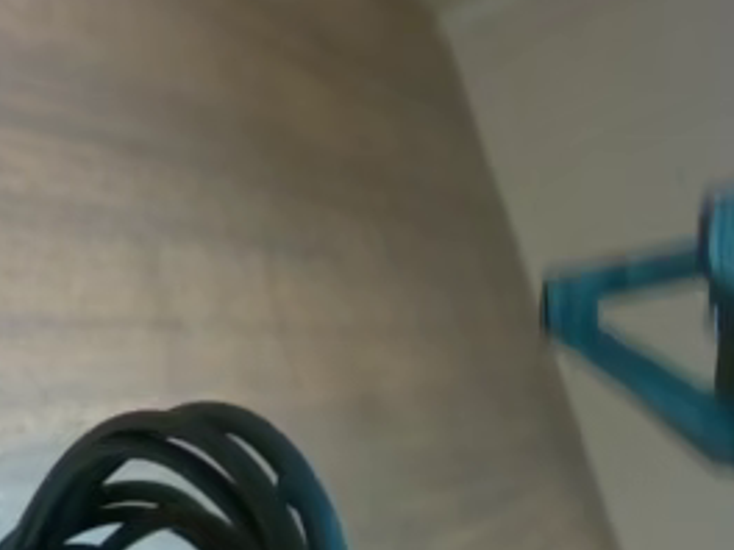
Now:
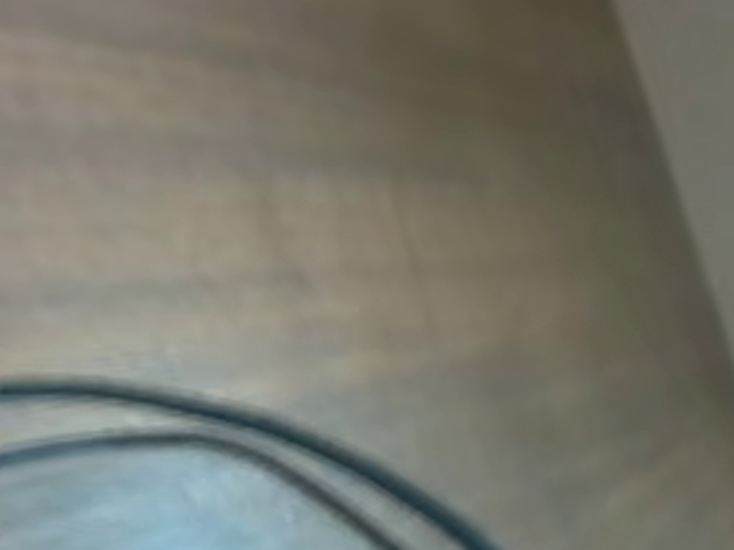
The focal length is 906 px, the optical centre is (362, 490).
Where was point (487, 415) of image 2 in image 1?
[343, 452]
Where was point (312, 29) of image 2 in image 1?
[200, 126]
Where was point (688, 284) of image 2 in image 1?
[539, 360]
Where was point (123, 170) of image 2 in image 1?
[31, 227]
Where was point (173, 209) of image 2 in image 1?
[72, 261]
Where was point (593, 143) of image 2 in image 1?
[453, 234]
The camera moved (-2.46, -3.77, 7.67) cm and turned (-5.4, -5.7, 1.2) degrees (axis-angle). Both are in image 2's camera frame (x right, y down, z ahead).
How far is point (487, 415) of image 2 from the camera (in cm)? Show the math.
Same point in image 1: (343, 452)
Lens distortion: small
Corrected for the turn = (343, 452) rotated by (5.4, 5.7, -1.2) degrees = (432, 365)
Disparity in x = 432 - 487 = -55 px
Pixels from centre = 432 - 362 = 70 px
Depth = (focal length * move right - pixels from centre * move ahead) / disparity = (906 * (-2.46) - 70 * 7.67) / (-55) = (-2228.76 - 536.9) / (-55) = -2765.66 / (-55) = 50.3 cm
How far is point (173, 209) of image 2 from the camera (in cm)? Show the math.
Same point in image 1: (72, 261)
Lens distortion: small
Corrected for the turn = (72, 261) rotated by (5.4, 5.7, -1.2) degrees = (156, 180)
Disparity in y = 180 - 209 = -29 px
Pixels from centre = 180 - 490 = -310 px
Depth = (focal length * move down - pixels from centre * move ahead) / disparity = (906 * (-3.77) - (-310) * 7.67) / (-29) = (-3415.62 - (-2377.7)) / (-29) = -1037.92 / (-29) = 35.8 cm
